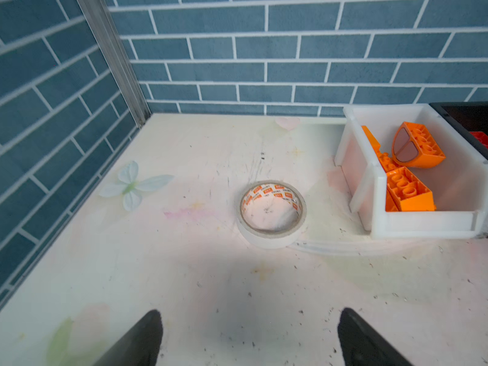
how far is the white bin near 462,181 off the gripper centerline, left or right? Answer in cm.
25.1 centimetres to the right
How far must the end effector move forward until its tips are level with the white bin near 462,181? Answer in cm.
~16.0 centimetres
